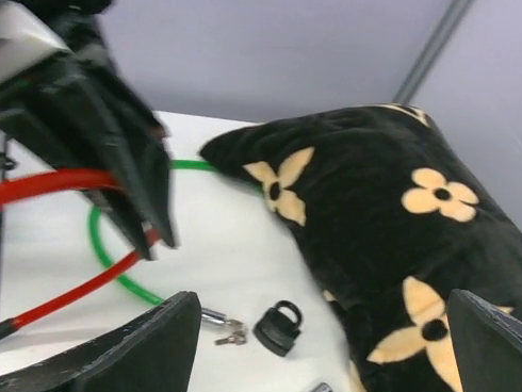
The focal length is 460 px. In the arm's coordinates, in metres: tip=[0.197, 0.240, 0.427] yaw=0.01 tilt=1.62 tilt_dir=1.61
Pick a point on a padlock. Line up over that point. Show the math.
Padlock: at (276, 330)
Where the gripper would land: below the image
Gap right in the image ~ 0.088 m
Gap up in the image ~ 0.227 m
Image right, in the arm's axes = (cos(yaw), sin(yaw)) = (cos(0.01), sin(0.01)) = (1.000, 0.010)
Image up, in the arm's axes = (-sin(yaw), cos(yaw)) = (-0.010, 1.000)
Move = gap right * image right + gap up * image up = 0.088 * (1.000, 0.010) + 0.227 * (-0.010, 1.000) = (0.086, 0.228) m
Goal = tip + move = (0.197, 0.240) + (0.086, 0.228) = (0.283, 0.468) m
Distance to move = sqrt(0.086**2 + 0.228**2) = 0.244 m
Already lined up (within 0.02 m)? 0.244 >= 0.02, so no
